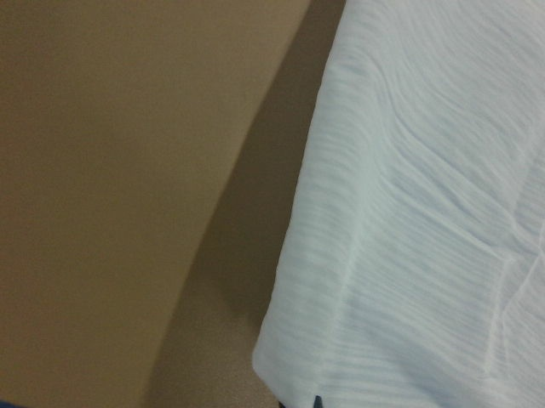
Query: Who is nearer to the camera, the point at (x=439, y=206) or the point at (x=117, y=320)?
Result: The nearer one is the point at (x=117, y=320).
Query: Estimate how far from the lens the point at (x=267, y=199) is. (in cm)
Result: Approximately 18.8 centimeters.
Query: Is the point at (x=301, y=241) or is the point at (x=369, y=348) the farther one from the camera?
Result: Looks like the point at (x=369, y=348).
